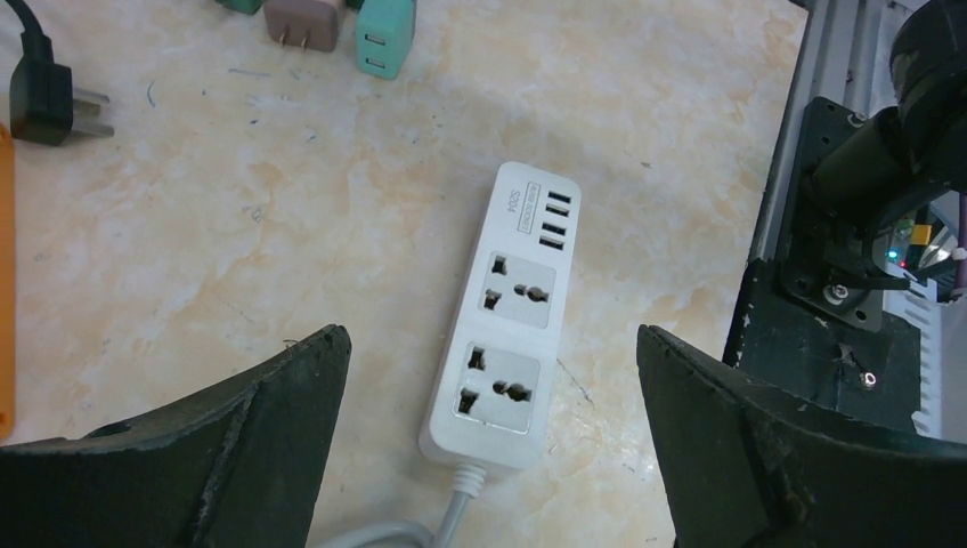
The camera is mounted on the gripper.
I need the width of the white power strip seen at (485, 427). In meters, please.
0.048 m
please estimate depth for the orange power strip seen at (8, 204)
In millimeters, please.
232 mm
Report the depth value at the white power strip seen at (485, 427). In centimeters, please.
20.1 cm
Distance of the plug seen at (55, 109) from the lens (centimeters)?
23.2 cm
